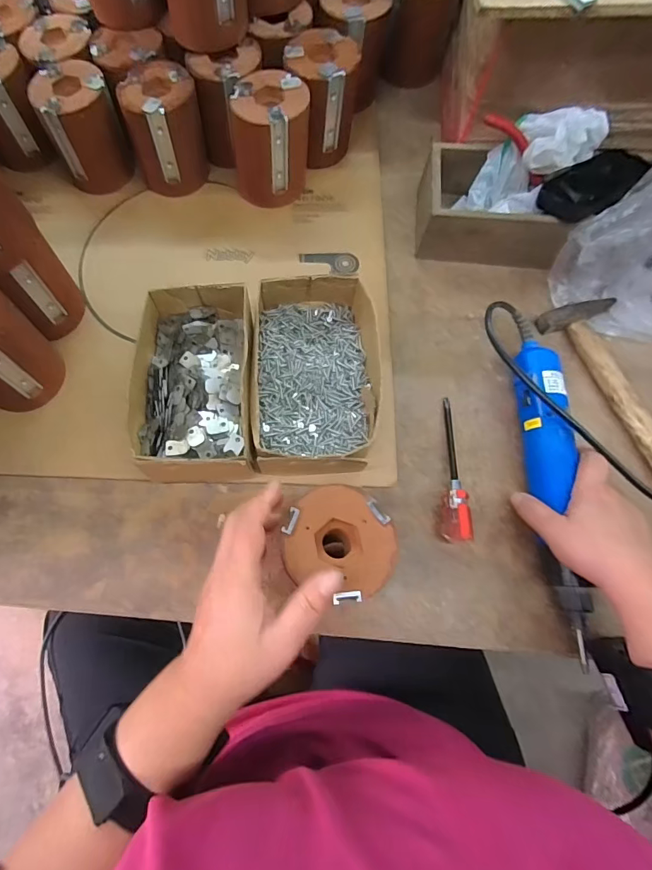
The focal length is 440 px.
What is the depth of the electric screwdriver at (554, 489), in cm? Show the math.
Opposite edges: (540, 342), (580, 660)
Physical size parallel to the image plane ≈ 27.1 cm
Size in pixels = √((580 - 540)² + (660 - 342)²) = 321 px
Distance = focal length · physical size / size in pixels = 440 · 27.1 / 321 = 37.1 cm
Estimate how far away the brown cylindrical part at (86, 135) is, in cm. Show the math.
Opposite edges: (54, 63), (117, 190)
Physical size parallel to the image plane ≈ 16.1 cm
Size in pixels = √((117 - 54)² + (190 - 63)²) = 142 px
Distance = focal length · physical size / size in pixels = 440 · 16.1 / 142 = 49.9 cm
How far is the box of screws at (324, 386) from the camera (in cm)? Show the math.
Opposite edges: (315, 276), (315, 473)
Physical size parallel to the image plane ≈ 18.2 cm
Size in pixels = 473 - 276 = 197 px
Distance = focal length · physical size / size in pixels = 440 · 18.2 / 197 = 40.6 cm
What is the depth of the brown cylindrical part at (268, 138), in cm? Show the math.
Opposite edges: (268, 69), (268, 208)
Physical size parallel to the image plane ≈ 15.0 cm
Size in pixels = 208 - 69 = 139 px
Distance = focal length · physical size / size in pixels = 440 · 15.0 / 139 = 47.5 cm
